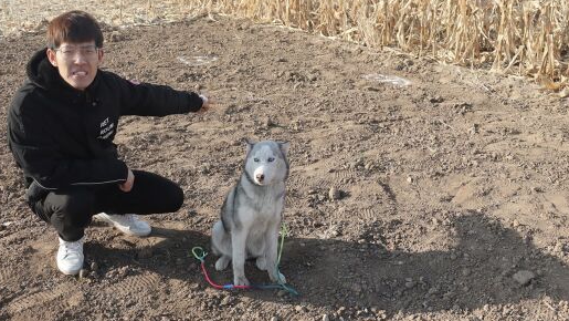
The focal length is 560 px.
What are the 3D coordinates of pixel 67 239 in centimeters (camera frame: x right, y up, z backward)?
(-140, -51, -370)

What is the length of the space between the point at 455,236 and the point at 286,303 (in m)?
1.38

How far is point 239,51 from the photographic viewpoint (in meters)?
8.65

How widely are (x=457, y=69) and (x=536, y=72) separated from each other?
98 cm

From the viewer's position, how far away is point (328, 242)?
13.0ft

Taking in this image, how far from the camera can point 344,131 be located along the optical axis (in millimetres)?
5700

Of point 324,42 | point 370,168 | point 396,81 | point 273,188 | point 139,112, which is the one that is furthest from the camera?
point 324,42

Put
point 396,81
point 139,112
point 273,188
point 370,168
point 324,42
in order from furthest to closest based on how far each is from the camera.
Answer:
point 324,42, point 396,81, point 370,168, point 139,112, point 273,188

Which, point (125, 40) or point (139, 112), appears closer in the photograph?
point (139, 112)

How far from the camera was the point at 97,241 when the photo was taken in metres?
4.09

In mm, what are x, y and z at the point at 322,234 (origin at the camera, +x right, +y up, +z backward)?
(274, -533, -4068)

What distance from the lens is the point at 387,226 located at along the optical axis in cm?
411

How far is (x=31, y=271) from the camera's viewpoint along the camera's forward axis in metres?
3.78

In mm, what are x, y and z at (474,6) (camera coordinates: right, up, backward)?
(2502, 2029, -7267)

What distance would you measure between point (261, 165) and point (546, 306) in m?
1.98

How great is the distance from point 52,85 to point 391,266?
94.1 inches

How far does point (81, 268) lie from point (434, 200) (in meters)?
2.65

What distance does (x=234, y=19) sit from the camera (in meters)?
11.1

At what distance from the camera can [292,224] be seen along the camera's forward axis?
165 inches

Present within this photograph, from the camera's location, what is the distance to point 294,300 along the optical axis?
3.46 m

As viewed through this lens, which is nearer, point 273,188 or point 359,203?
point 273,188

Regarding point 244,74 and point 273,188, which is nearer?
point 273,188

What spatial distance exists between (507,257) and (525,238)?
270mm
